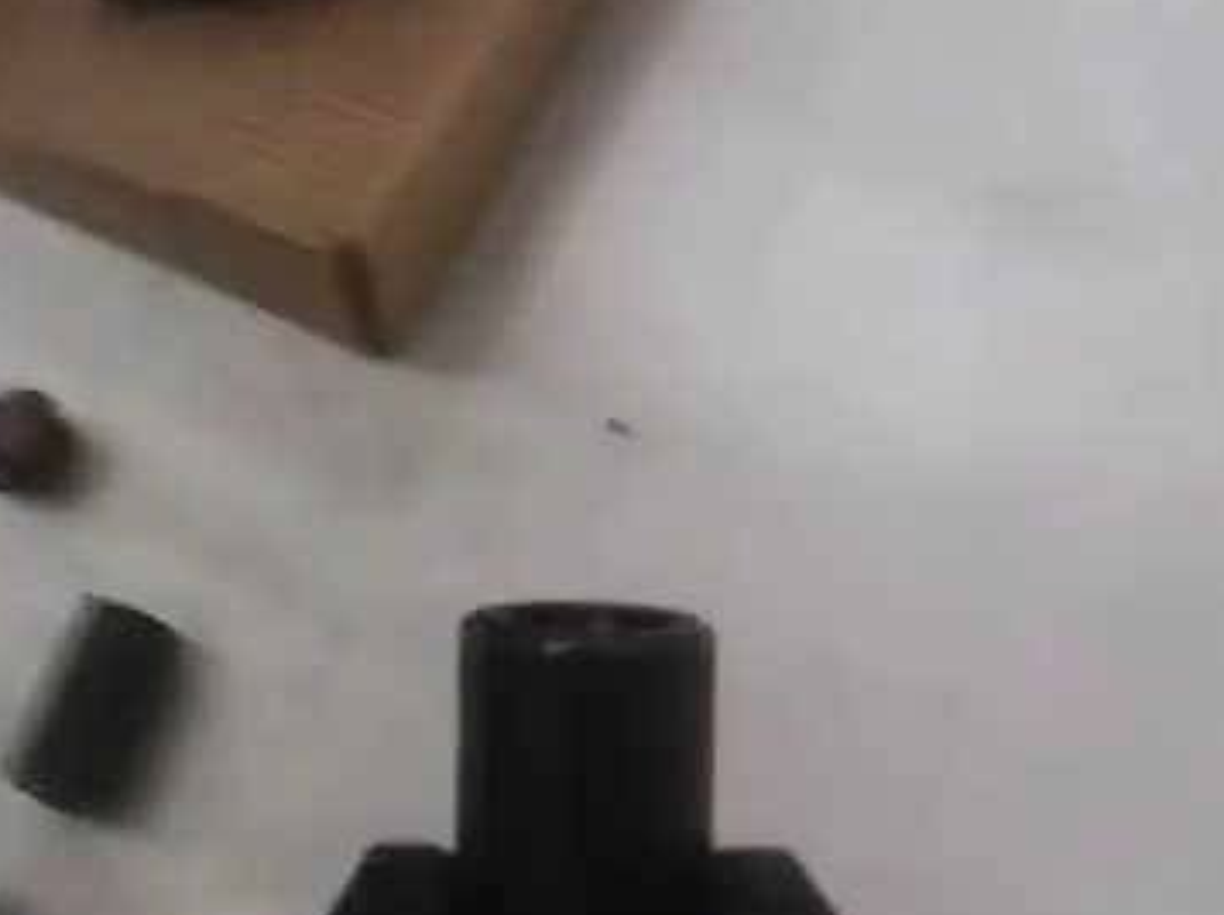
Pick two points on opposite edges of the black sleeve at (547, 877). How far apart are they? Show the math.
Actual size ≈ 1.7 cm
Edge pixels: (454, 877), (711, 877)
Size in pixels = 711 - 454 = 257 px
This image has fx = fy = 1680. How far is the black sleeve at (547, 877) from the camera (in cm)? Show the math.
Distance from the camera = focal length * actual size / size in pixels = 1680 * 1.7 / 257 = 11.1 cm
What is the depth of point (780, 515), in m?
0.31
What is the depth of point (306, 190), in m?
0.34
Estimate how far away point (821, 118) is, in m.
0.35
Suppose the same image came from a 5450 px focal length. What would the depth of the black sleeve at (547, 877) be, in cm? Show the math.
Distance from the camera = focal length * actual size / size in pixels = 5450 * 1.7 / 257 = 36.1 cm
